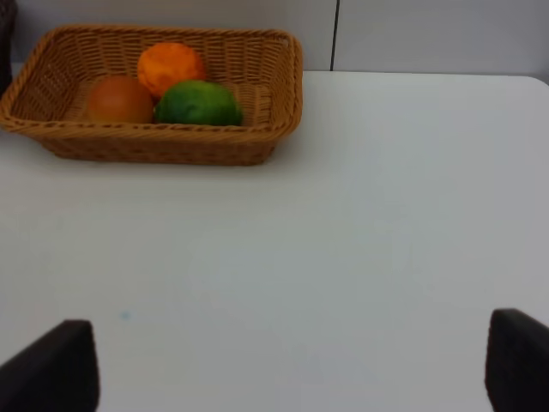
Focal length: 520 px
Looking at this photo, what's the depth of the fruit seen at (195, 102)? 51.5 cm
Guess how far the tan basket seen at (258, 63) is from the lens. 63.5 cm
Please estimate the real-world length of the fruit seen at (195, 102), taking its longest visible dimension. 8.0 cm
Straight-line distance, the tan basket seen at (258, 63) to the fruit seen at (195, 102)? 15.1 cm
